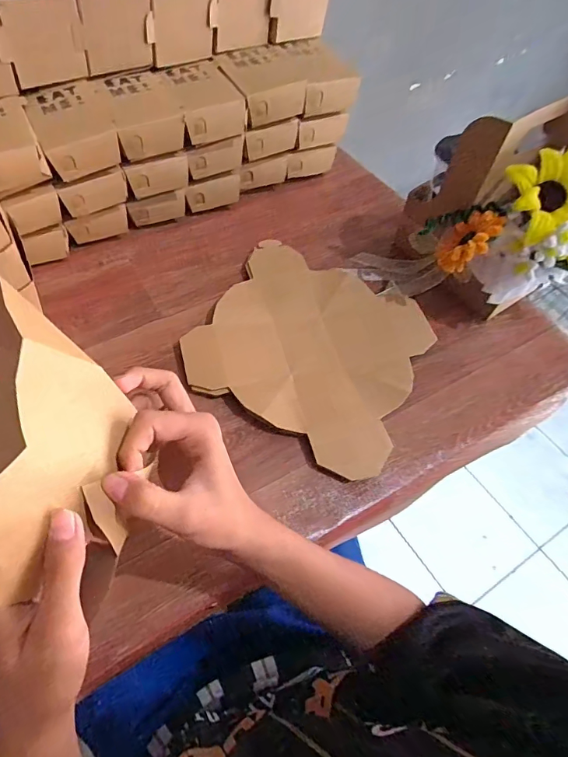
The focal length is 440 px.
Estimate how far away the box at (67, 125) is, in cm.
56.2
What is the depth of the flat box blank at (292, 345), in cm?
54.0
